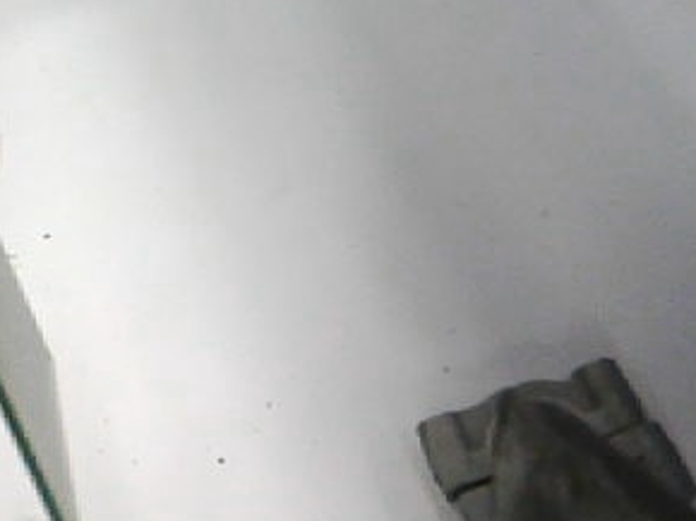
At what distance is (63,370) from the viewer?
1.095 feet

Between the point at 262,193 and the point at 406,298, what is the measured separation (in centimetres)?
5.5

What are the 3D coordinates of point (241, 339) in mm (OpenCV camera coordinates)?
(-30, 22, 332)

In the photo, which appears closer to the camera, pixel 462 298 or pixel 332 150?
pixel 462 298

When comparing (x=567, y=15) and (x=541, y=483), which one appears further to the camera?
(x=567, y=15)

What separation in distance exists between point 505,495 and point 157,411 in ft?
0.724

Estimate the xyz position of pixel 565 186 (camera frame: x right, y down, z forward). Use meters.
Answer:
(0.060, -0.021, 0.343)

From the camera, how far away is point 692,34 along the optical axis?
1.183 feet

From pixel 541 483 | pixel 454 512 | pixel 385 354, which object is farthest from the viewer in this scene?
pixel 385 354

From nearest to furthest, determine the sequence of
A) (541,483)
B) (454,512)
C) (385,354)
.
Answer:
(541,483), (454,512), (385,354)

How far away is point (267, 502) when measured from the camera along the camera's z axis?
31.1cm

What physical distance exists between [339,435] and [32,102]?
0.154 metres

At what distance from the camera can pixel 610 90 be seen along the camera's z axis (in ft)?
1.165

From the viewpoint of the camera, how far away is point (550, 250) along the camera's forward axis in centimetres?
33.4

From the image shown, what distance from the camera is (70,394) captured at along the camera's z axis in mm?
330

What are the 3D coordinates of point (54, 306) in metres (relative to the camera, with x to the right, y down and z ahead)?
(-0.087, 0.014, 0.344)

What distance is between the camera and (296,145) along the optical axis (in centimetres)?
36.0

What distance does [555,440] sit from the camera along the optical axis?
0.107 m

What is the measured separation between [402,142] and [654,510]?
26.5 centimetres

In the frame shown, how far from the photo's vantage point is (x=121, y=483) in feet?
1.039

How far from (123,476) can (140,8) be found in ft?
0.533

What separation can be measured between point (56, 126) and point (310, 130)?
8.4cm
